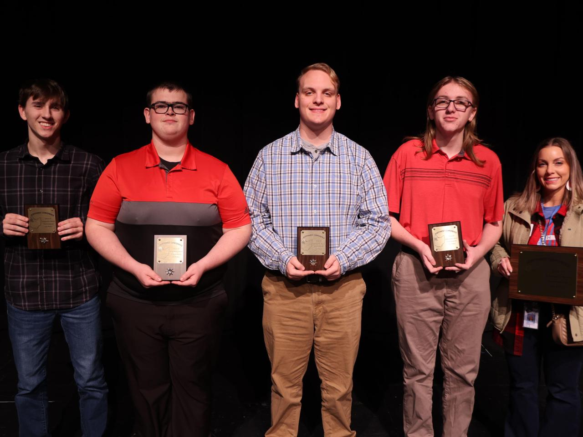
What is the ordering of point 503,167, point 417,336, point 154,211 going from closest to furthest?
point 154,211
point 417,336
point 503,167

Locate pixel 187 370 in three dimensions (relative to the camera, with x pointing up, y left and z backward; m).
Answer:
(-0.66, 0.46, -1.92)

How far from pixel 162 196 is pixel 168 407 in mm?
957

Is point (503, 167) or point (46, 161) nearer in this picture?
point (46, 161)

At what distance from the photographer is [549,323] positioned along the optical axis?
2.06 meters

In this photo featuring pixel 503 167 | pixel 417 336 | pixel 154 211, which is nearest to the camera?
pixel 154 211

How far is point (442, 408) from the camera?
7.58 feet

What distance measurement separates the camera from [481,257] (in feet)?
7.14

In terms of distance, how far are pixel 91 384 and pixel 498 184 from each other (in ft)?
7.45

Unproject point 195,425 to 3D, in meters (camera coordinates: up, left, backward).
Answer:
(-0.92, 0.43, -1.95)

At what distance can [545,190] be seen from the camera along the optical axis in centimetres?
218

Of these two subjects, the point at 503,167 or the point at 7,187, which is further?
the point at 503,167

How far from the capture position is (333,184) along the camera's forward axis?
2.07m

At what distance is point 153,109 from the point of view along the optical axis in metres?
1.88

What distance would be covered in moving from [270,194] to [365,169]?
483 mm

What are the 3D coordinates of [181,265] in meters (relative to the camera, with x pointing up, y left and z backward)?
(-0.19, 0.45, -1.79)

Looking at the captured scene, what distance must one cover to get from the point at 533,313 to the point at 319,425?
4.46 ft

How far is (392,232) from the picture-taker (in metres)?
2.23

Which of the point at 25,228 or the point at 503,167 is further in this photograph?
the point at 503,167

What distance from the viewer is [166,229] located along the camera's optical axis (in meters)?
1.83

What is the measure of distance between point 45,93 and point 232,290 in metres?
2.37

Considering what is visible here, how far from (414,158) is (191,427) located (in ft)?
5.42

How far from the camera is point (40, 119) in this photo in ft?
6.71
